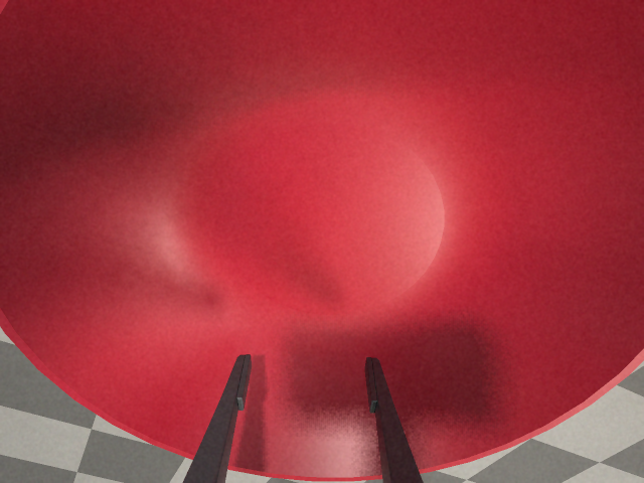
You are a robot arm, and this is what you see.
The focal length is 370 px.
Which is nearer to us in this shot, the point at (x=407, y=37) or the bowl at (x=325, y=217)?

The point at (x=407, y=37) is in front.

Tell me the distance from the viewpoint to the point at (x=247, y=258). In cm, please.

Looks like 12.3 centimeters.

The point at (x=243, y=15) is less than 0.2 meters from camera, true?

yes

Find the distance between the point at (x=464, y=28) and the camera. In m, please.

Roughly 0.075 meters.

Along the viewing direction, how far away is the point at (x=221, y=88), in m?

It's 0.089 meters away.

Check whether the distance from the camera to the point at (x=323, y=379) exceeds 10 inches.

no

